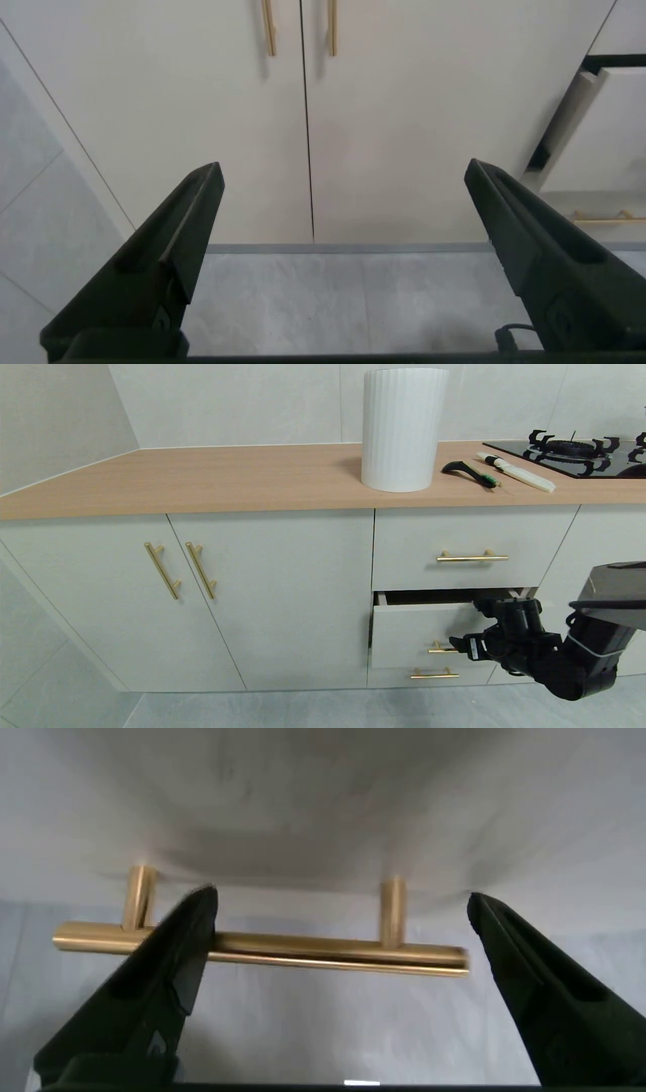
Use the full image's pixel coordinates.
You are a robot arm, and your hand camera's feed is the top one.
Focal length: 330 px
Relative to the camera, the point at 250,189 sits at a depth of 64 centimeters.
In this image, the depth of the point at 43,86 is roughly 49 centimeters.
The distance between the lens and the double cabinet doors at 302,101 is 51 centimeters.
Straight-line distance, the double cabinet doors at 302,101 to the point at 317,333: 49 centimeters.
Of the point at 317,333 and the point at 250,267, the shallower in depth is the point at 317,333.
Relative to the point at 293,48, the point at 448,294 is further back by 32 centimeters.
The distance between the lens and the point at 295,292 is 78 centimeters.
